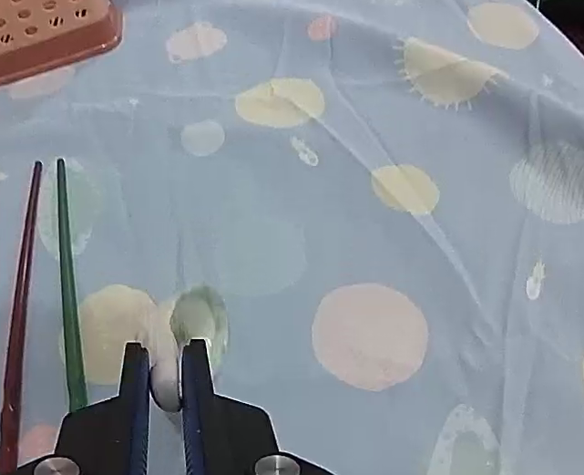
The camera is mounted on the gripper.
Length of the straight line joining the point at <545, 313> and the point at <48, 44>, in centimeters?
around 35.5 centimeters
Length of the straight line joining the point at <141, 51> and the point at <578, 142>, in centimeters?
around 28.5 centimeters
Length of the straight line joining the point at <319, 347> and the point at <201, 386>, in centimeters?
around 12.2 centimeters
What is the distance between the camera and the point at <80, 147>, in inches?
around 12.0 inches
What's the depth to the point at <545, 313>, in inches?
around 8.8 inches
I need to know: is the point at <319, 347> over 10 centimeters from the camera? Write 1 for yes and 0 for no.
1
